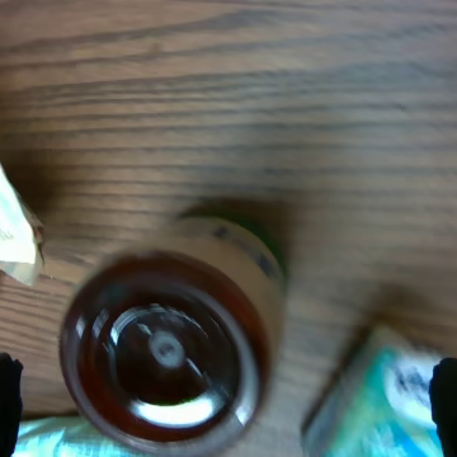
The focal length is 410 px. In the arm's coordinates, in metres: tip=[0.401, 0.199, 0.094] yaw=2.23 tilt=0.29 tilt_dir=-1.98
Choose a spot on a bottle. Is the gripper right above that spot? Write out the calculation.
Bottle: pixel (172, 328)
Going straight down, the gripper lands at: (242, 349)
Gap right in the picture ≈ -0.018 m
Gap up in the picture ≈ 0.004 m
Picture right, in the arm's axes = (cos(yaw), sin(yaw)) = (cos(2.23), sin(2.23)) = (-0.612, 0.790)
Picture up, in the arm's axes = (-sin(yaw), cos(yaw)) = (-0.790, -0.612)
Move = gap right × picture right + gap up × picture up = -0.018 × (-0.612, 0.790) + 0.004 × (-0.790, -0.612) = (0.008, -0.017) m
Target = tip + move = (0.401, 0.199) + (0.008, -0.017) = (0.409, 0.182) m
Length of the move = √(0.008² + (-0.017)²) = 0.019 m
Lined up (within 0.02 m)? 0.019 < 0.02, so yes
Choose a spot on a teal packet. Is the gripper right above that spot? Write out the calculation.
Teal packet: pixel (372, 420)
Going straight down, the gripper lands at: (242, 349)
Gap right in the picture ≈ 0.047 m
Gap up in the picture ≈ -0.055 m
Picture right, in the arm's axes = (cos(yaw), sin(yaw)) = (cos(2.23), sin(2.23)) = (-0.612, 0.790)
Picture up, in the arm's axes = (-sin(yaw), cos(yaw)) = (-0.790, -0.612)
Move = gap right × picture right + gap up × picture up = 0.047 × (-0.612, 0.790) + (-0.055) × (-0.790, -0.612) = (0.015, 0.071) m
Target = tip + move = (0.401, 0.199) + (0.015, 0.071) = (0.416, 0.270) m
Length of the move = √(0.015² + 0.071²) = 0.073 m
Lined up (within 0.02 m)? 0.073 ≥ 0.02, so no
